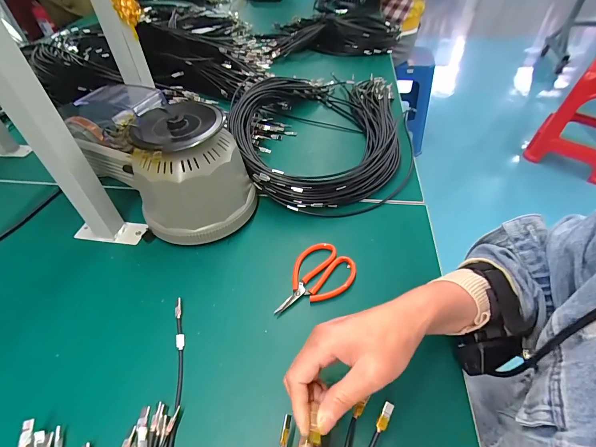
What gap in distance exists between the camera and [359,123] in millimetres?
636

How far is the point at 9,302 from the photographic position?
0.401 m

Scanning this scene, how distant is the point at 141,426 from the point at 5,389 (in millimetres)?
155

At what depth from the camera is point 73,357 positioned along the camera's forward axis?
34.2 cm

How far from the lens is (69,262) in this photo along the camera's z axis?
0.437 meters

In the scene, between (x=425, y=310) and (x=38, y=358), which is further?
(x=38, y=358)

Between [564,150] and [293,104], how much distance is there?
161.2cm

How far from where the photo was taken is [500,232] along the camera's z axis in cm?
32.9

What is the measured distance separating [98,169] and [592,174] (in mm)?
2082

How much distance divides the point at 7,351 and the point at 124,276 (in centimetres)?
13.4

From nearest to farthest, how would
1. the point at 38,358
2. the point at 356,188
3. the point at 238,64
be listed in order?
1. the point at 38,358
2. the point at 356,188
3. the point at 238,64

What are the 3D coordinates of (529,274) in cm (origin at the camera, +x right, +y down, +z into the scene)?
(22.4, 4.9, 30.8)

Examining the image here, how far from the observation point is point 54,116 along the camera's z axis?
1.123 ft

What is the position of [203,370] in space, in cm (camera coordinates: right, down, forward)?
(-9.8, 15.1, 32.7)

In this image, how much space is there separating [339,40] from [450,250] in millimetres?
1790

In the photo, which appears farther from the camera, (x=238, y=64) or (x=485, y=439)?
(x=238, y=64)

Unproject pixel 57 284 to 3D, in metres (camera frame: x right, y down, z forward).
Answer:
(-0.313, 0.080, 0.414)

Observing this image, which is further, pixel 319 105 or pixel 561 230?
pixel 319 105

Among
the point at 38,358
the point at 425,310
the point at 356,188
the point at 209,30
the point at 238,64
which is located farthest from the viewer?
the point at 209,30

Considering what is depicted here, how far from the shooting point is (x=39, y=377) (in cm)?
32.9

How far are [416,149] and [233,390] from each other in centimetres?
179.5

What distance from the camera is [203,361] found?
0.333 m

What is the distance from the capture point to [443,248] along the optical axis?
2.201 meters
